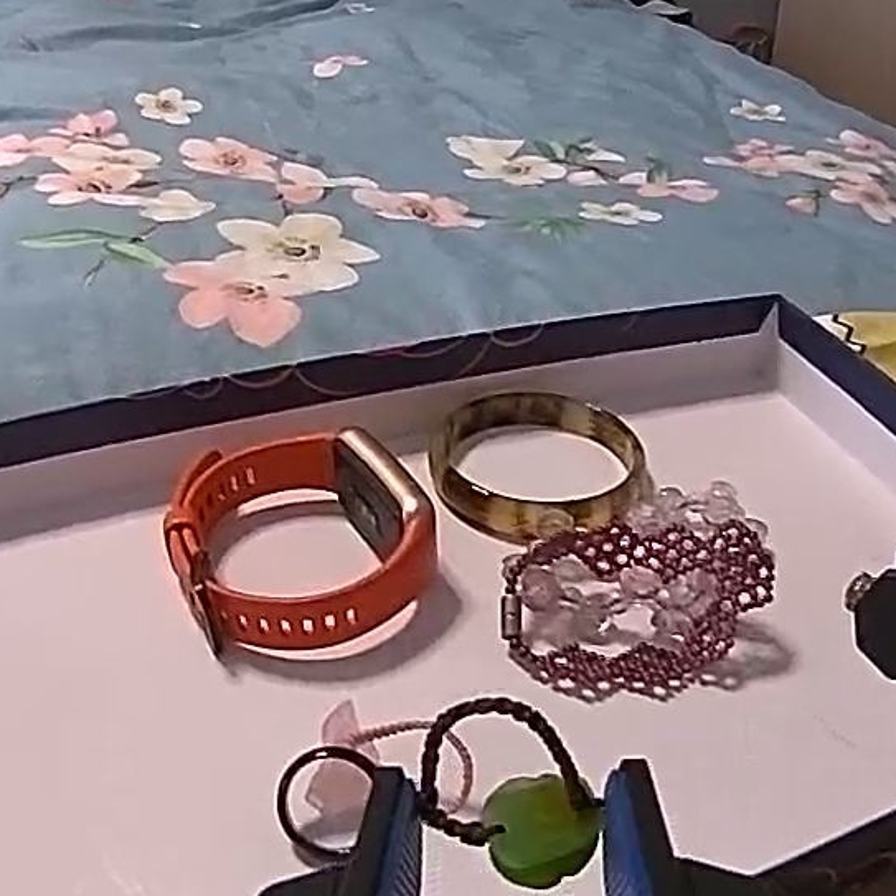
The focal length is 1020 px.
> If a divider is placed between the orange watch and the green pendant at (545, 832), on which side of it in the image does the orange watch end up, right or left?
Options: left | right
left
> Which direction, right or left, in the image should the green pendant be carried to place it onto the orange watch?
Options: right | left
left
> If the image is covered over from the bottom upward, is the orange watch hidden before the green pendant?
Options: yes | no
no
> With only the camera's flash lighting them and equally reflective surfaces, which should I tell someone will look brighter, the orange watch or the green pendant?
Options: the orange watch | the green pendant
the green pendant
